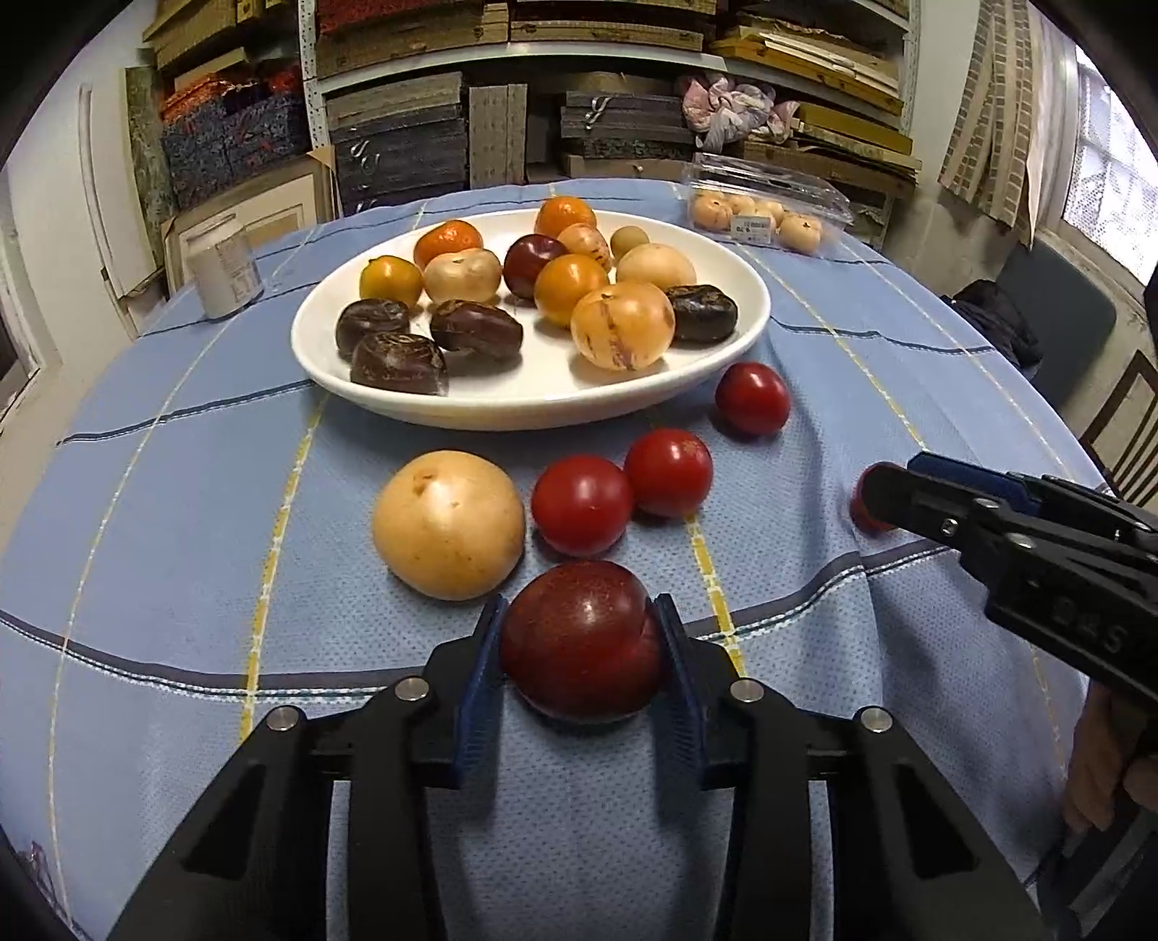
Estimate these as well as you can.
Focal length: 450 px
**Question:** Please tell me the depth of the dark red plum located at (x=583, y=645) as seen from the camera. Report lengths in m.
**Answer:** The dark red plum located at (x=583, y=645) sits about 0.090 m away.

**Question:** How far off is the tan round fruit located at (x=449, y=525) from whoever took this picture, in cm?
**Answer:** I'd estimate 11.2 cm.

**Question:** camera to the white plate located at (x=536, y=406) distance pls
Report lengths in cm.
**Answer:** About 13.6 cm.

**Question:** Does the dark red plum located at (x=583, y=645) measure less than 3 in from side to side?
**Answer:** yes

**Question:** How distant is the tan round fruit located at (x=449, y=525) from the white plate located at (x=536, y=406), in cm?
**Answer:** roughly 4.7 cm

